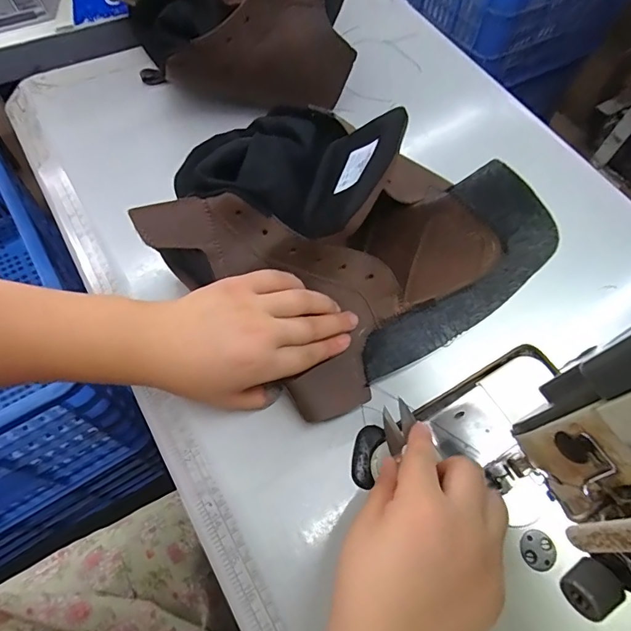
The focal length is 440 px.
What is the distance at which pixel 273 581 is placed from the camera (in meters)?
0.294

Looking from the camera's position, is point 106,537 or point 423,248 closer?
point 423,248

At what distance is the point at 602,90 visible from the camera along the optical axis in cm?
137.4

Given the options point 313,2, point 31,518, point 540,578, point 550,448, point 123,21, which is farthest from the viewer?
point 31,518

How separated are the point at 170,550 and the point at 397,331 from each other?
12.39 inches

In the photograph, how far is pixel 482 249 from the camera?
31.4cm

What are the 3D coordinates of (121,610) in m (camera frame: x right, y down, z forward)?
(-0.170, 0.259, 0.389)

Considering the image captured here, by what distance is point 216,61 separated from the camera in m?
0.411

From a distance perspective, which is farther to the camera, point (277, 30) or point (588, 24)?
point (588, 24)

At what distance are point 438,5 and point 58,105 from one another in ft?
3.313

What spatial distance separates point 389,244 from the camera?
344mm

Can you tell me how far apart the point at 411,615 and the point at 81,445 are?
55.7cm

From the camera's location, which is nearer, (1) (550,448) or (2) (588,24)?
(1) (550,448)

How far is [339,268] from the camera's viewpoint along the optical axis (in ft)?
1.129

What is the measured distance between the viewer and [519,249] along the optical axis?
0.311 metres

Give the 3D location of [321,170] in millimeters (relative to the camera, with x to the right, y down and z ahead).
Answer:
(5, -106, 324)

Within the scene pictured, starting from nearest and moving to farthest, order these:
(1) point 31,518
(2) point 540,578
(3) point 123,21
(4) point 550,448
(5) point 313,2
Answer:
(4) point 550,448 < (2) point 540,578 < (5) point 313,2 < (3) point 123,21 < (1) point 31,518

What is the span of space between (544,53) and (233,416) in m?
1.279

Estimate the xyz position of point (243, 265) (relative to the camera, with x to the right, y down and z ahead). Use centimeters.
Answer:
(-5.3, -3.7, 32.6)

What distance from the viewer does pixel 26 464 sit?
0.567 meters

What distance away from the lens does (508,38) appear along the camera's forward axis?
1.033 m

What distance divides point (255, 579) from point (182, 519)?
0.189 m

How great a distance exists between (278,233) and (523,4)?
1034mm
